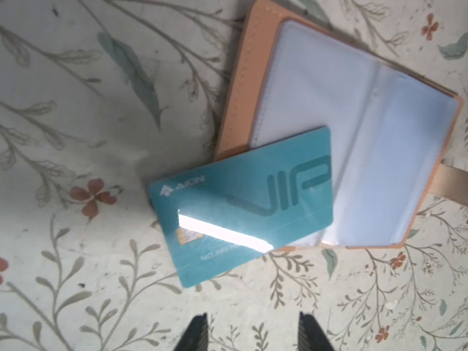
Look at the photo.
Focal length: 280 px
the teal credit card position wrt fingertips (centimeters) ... 0.7 to the left / 1.7 up / 4.4 forward
